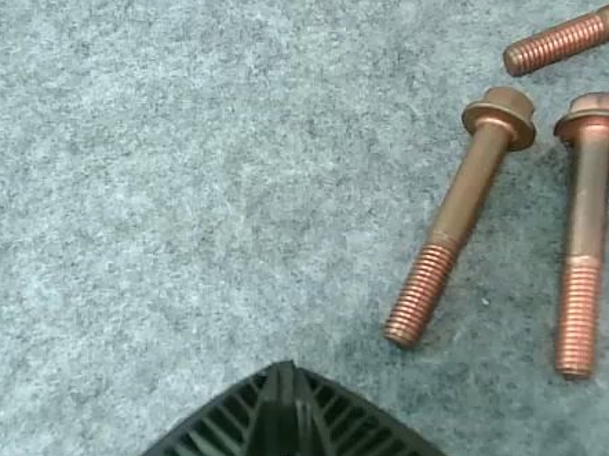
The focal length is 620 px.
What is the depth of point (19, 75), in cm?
20.6
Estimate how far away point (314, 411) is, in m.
0.111
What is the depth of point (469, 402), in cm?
15.5
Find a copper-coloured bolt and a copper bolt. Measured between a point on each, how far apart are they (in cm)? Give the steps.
Copper-coloured bolt: pixel (597, 126), depth ≈ 16.3 cm
Copper bolt: pixel (498, 123), depth ≈ 16.8 cm
Offset across the image ≈ 2.5 cm
Depth offset = 16.8 - 16.3 = 0.5 cm
Distance = √(offset across the image² + depth offset²) = √(2.5² + 0.5²) = 2.5 cm
